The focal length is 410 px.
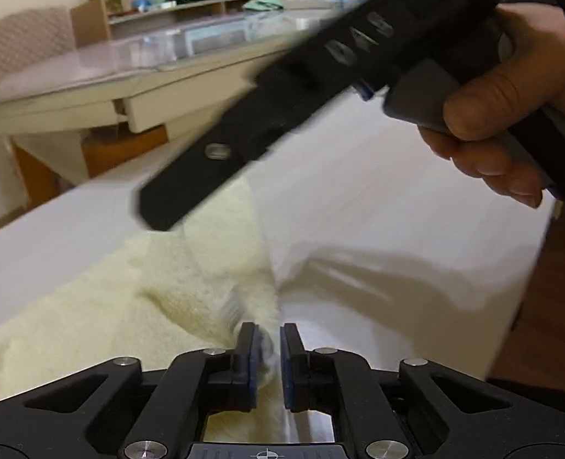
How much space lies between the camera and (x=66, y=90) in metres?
0.39

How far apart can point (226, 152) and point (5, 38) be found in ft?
5.52

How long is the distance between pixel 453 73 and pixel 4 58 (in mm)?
1703

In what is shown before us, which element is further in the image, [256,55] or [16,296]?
[256,55]

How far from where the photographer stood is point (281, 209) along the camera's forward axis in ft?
0.99

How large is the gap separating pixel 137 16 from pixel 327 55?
5.682 ft

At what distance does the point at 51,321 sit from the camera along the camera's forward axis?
218 mm

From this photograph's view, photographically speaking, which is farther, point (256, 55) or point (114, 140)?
point (256, 55)

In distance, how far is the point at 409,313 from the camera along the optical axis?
7.94 inches

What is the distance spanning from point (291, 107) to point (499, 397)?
9.9 centimetres

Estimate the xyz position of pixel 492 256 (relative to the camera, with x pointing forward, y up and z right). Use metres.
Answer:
(0.230, -0.016, 0.131)

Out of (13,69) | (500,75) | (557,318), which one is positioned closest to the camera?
(500,75)

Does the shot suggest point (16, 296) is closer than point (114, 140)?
Yes

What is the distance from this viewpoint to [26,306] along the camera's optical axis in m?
0.23

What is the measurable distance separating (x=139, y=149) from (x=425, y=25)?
386 millimetres

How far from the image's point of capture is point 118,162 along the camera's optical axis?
0.43m

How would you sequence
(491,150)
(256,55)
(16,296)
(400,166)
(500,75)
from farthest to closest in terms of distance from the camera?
(256,55) → (400,166) → (16,296) → (491,150) → (500,75)

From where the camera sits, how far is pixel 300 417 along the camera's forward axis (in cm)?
15.7

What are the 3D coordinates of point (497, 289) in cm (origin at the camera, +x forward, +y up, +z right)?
(20.7, -3.3, 12.2)

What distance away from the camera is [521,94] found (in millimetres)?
137

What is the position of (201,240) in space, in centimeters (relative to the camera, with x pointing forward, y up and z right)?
(25.3, -0.7, -5.1)

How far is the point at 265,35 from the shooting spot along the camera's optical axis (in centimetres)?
54.0

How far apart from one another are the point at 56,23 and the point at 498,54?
1.77 meters
